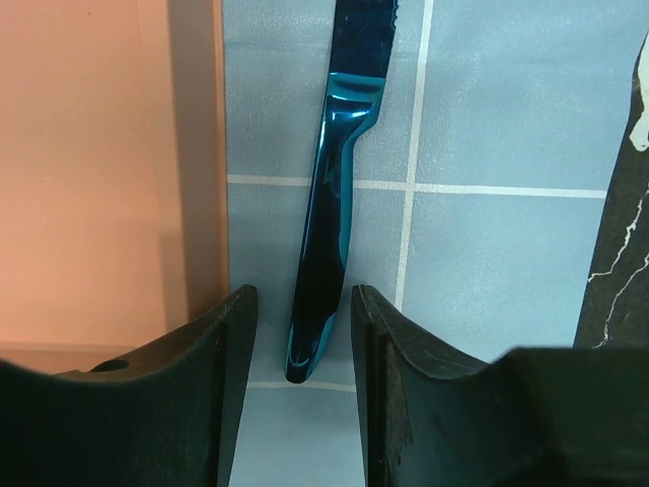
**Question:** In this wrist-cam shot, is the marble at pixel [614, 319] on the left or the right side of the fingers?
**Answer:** Right

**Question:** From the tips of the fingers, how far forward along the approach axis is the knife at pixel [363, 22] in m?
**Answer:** 0.053 meters

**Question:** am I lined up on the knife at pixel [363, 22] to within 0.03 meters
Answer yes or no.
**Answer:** No

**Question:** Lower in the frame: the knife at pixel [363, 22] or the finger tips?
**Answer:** The finger tips

